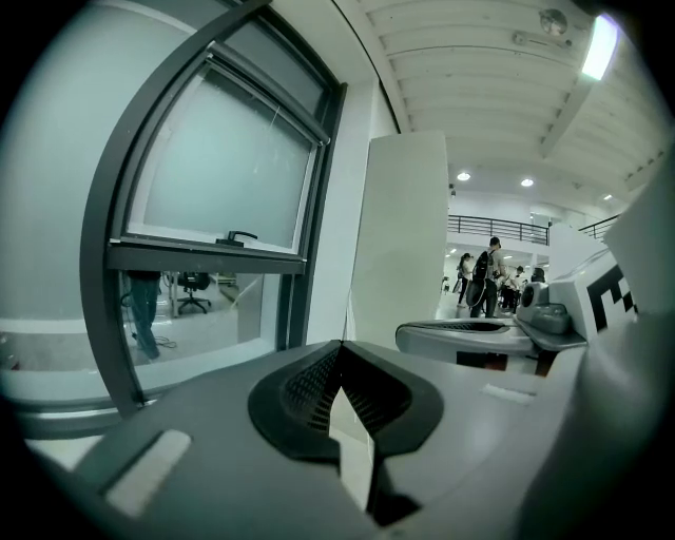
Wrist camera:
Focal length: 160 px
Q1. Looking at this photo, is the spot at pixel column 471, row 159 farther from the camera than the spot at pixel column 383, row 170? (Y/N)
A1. Y

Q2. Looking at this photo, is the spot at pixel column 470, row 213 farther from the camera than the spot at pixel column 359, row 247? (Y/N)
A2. Y

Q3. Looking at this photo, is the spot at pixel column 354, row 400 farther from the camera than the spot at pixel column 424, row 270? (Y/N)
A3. N

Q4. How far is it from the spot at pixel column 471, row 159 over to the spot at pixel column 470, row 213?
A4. 1844 millimetres

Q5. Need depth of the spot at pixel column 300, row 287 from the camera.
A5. 1175 millimetres

